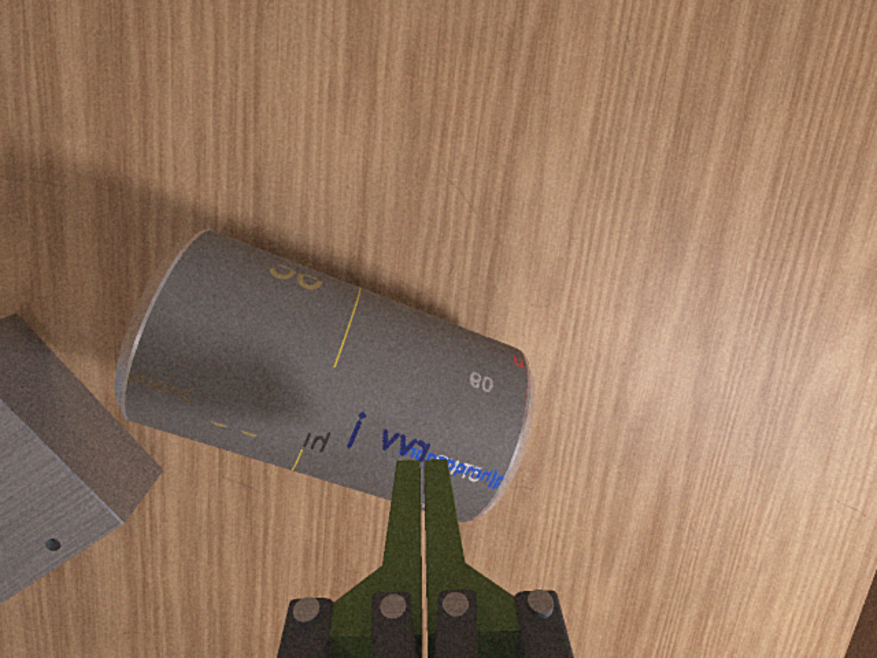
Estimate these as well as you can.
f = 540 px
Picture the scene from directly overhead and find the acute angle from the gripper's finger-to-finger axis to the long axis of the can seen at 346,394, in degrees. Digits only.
23
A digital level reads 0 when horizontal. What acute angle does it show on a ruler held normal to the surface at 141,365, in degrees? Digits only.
86
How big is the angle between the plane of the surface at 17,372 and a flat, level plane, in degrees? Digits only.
90
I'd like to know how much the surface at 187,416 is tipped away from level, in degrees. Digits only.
26
